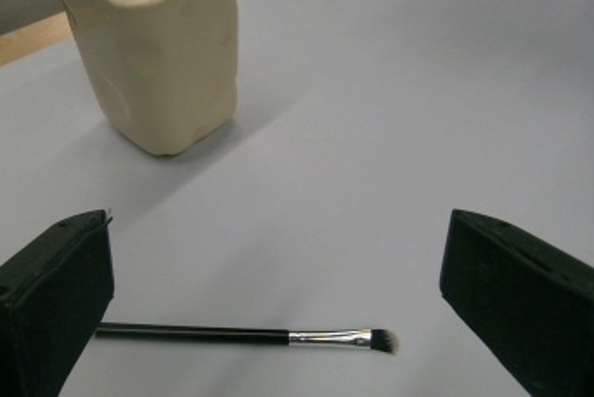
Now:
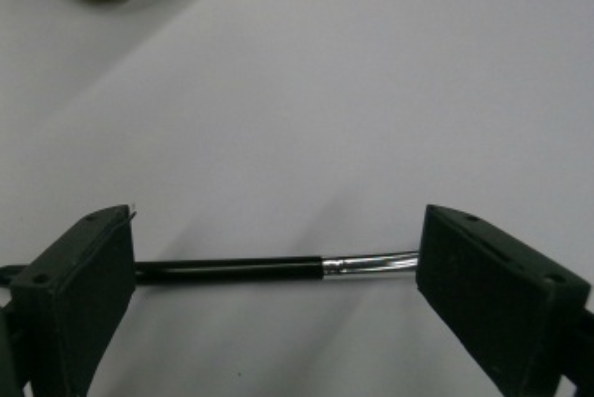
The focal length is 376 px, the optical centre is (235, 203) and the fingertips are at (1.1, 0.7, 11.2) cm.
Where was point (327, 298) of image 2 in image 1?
[294, 358]
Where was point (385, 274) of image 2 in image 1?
[336, 345]
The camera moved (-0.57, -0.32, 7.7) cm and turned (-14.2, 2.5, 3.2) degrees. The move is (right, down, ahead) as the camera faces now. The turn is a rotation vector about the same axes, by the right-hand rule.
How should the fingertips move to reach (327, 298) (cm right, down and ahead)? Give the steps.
Match in image 1: (294, 358)
Lens distortion: small
Corrected for the turn = (294, 358) rotated by (14.2, -2.5, -3.2) degrees = (279, 254)
Disparity in x = 279 - 327 = -48 px
Pixels from centre = 279 - 235 = 44 px
Depth = (focal length * move right - pixels from centre * move ahead) / disparity = (376 * (-0.57) - 44 * 7.7) / (-48) = (-214.32 - 338.8) / (-48) = -553.12 / (-48) = 11.5 cm
Right of the camera = (x - centre x) * depth / focal length = (327 - 235) * 11.5 / 376 = 2.8 cm
Down from the camera = (y - centre y) * depth / focal length = (298 - 203) * 11.5 / 376 = 2.9 cm
Offset = (right, down, depth) - fingertips = (2.8, 2.9, 11.5) - (1.1, 0.7, 11.2) = (1.7, 2.2, 0.3) cm
Between the fingers? no
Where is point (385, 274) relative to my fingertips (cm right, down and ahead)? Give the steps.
Match in image 1: (336, 345)
Lens distortion: small
Corrected for the turn = (336, 345) rotated by (14.2, -2.5, -3.2) degrees = (318, 240)
Disparity in x = 318 - 385 = -67 px
Pixels from centre = 318 - 235 = 83 px
Depth = (focal length * move right - pixels from centre * move ahead) / disparity = (376 * (-0.57) - 83 * 7.7) / (-67) = (-214.32 - 639.1) / (-67) = -853.42 / (-67) = 12.7 cm
Right of the camera = (x - centre x) * depth / focal length = (385 - 235) * 12.7 / 376 = 5.1 cm
Down from the camera = (y - centre y) * depth / focal length = (274 - 203) * 12.7 / 376 = 2.4 cm
Offset = (right, down, depth) - fingertips = (5.1, 2.4, 12.7) - (1.1, 0.7, 11.2) = (4.0, 1.7, 1.5) cm
Between the fingers? no
